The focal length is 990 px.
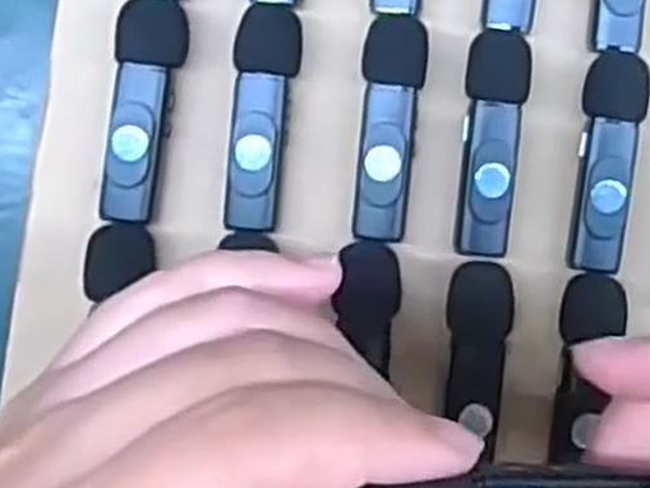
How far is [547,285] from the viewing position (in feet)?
0.971

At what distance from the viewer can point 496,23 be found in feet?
0.932

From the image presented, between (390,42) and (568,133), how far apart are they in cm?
6.2

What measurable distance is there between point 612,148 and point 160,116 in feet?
0.426

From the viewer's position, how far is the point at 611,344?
189 mm

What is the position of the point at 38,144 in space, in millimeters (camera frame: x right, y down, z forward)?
(-82, -30, 305)

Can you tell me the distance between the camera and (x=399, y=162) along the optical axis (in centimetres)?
28.3

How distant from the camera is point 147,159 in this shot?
288 millimetres

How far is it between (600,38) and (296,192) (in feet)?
0.332

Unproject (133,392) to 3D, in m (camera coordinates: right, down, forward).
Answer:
(-0.032, 0.025, 0.182)

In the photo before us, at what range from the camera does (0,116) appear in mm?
308

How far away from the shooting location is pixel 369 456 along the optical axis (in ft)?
0.555

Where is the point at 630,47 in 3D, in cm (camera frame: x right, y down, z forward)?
(9.1, -5.8, 28.2)

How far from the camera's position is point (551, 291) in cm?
29.5

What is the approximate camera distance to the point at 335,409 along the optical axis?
0.169m
